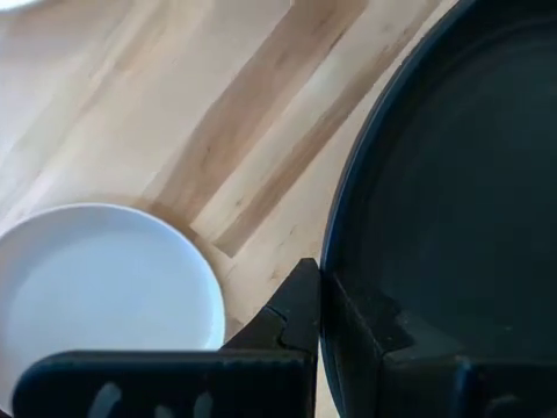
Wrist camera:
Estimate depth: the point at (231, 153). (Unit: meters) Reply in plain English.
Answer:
The distance from the camera to the point at (231, 153) is 0.299m.
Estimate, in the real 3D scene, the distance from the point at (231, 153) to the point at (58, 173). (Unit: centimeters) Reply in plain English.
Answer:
The point at (58, 173) lies at a distance from the point at (231, 153) of about 12.8cm.
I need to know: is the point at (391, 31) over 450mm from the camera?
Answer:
no
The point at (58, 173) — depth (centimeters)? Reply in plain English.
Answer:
Relative to the camera, the point at (58, 173) sits at a depth of 28.3cm.
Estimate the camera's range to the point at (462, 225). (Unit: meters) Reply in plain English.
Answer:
In camera coordinates, the point at (462, 225) has a depth of 0.125m.
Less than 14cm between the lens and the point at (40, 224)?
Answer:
no
